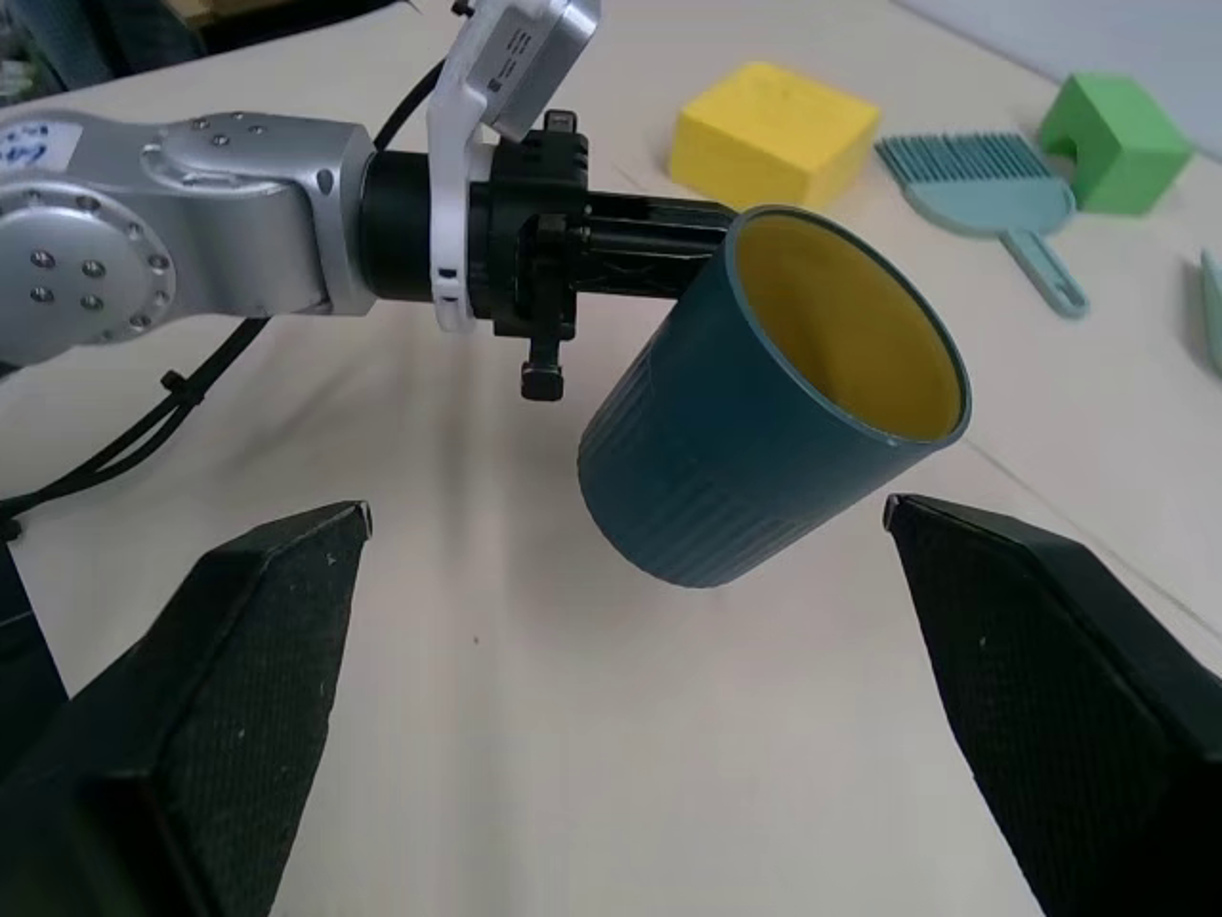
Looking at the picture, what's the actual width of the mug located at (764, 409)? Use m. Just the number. 0.070
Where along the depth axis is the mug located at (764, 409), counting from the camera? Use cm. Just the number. 17.1
